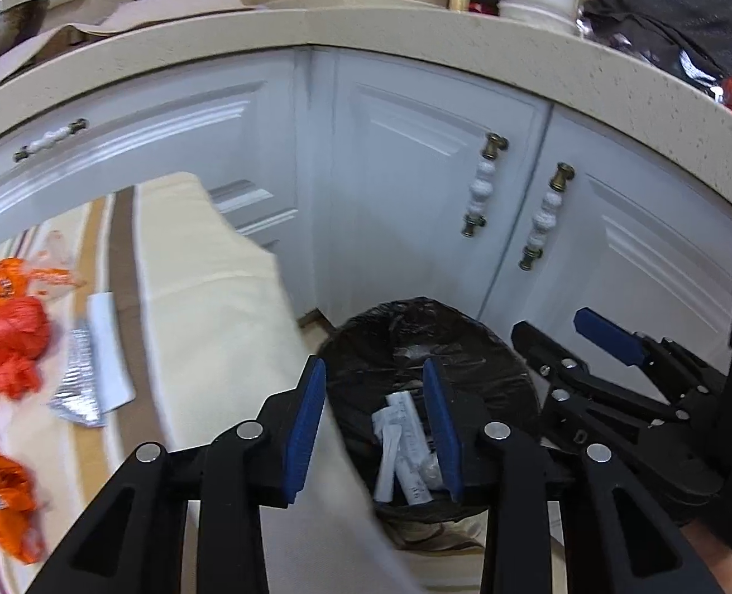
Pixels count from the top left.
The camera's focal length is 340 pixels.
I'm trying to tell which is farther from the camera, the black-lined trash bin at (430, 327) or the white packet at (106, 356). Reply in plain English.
Measured from the camera, the farther of the black-lined trash bin at (430, 327) and the white packet at (106, 356) is the black-lined trash bin.
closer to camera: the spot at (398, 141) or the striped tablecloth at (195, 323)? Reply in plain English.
Between the spot at (398, 141) and the striped tablecloth at (195, 323), the one that comes first in depth is the striped tablecloth at (195, 323).
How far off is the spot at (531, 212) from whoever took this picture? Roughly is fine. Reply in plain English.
The z-distance from the camera to the spot at (531, 212) is 12 inches.
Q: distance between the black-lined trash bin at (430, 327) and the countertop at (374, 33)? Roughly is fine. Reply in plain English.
Taking depth into account, the black-lined trash bin at (430, 327) and the countertop at (374, 33) are 15 inches apart.
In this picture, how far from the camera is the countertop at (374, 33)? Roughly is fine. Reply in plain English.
The camera sees the countertop at (374, 33) at a depth of 13 inches.
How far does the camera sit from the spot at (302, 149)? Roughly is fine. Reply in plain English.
The scene depth at the spot at (302, 149) is 22 inches.
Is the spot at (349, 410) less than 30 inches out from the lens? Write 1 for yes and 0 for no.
1
